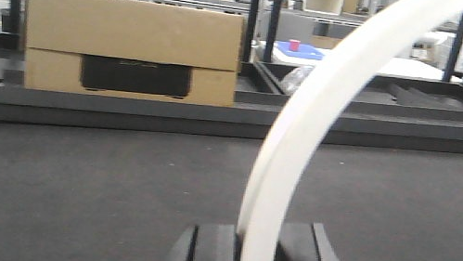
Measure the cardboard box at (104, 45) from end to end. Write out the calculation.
Real size ≈ 43.7 cm
Endpoints: (28, 36), (239, 63)
Size in pixels = √((239 - 28)² + (63 - 36)²) = 213 px
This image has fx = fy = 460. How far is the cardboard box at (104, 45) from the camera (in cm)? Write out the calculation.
Depth = focal length · real size / size in pixels = 460 · 43.7 / 213 = 94.4 cm
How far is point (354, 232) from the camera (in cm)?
79.9
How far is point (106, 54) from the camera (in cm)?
97.6
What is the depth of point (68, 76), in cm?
97.6
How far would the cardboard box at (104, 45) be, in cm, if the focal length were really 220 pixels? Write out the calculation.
Depth = focal length · real size / size in pixels = 220 · 43.7 / 213 = 45.1 cm
